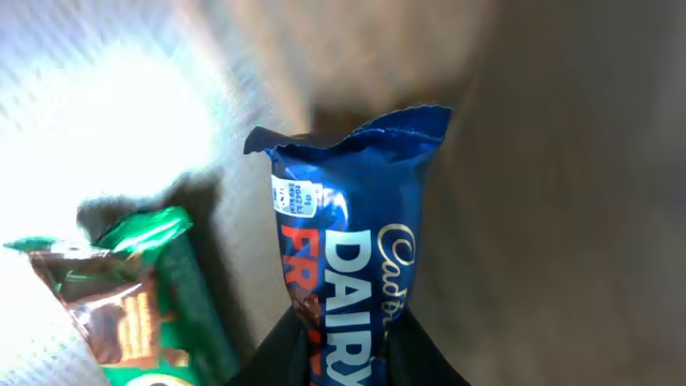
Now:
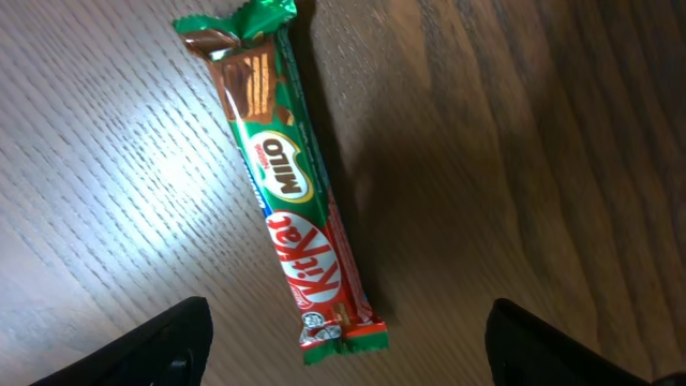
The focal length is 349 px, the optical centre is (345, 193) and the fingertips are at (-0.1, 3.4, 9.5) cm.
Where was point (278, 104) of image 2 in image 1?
[164, 346]
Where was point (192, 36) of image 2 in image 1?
[40, 257]
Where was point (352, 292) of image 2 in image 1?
out of view
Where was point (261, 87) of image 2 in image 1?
[139, 330]
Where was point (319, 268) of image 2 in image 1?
out of view
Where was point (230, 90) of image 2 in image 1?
[95, 333]
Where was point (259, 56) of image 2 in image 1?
[135, 296]
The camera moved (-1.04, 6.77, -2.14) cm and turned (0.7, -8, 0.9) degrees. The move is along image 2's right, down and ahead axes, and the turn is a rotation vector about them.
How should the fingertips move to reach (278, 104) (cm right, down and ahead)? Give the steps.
In image 1: (164, 346)
Lens distortion: small
Without the rotation = (164, 346) rotated by (-0.7, 8, -0.9) degrees = (224, 344)
Shift in y = 344 - 104 = 240 px
Pixels from centre = 344 - 193 = 151 px
Depth = (focal length * move down - pixels from centre * move ahead) / shift = (349 * 6.77 - 151 * (-2.14)) / 240 = (2362.73 - (-323.14)) / 240 = 2685.87 / 240 = 11.2 cm
Right of the camera = (x - centre x) * depth / focal length = (278 - 345) * 11.2 / 349 = -2.2 cm
Down from the camera = (y - centre y) * depth / focal length = (104 - 193) * 11.2 / 349 = -2.9 cm
Offset = (right, down, depth) - fingertips = (-2.2, -2.9, 11.2) - (-0.1, 3.4, 9.5) = (-2.1, -6.3, 1.7) cm
Between the fingers? no
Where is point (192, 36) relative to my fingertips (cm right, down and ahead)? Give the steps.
In image 1: (40, 257)
Lens distortion: small
Without the rotation = (40, 257) rotated by (-0.7, 8, -0.9) degrees = (117, 259)
Shift in y = 259 - 36 = 223 px
Pixels from centre = 259 - 193 = 66 px
Depth = (focal length * move down - pixels from centre * move ahead) / shift = (349 * 6.77 - 66 * (-2.14)) / 223 = (2362.73 - (-141.24)) / 223 = 2503.97 / 223 = 11.2 cm
Right of the camera = (x - centre x) * depth / focal length = (192 - 345) * 11.2 / 349 = -4.9 cm
Down from the camera = (y - centre y) * depth / focal length = (36 - 193) * 11.2 / 349 = -5.0 cm
Offset = (right, down, depth) - fingertips = (-4.9, -5.0, 11.2) - (-0.1, 3.4, 9.5) = (-4.8, -8.4, 1.7) cm
Between the fingers? no
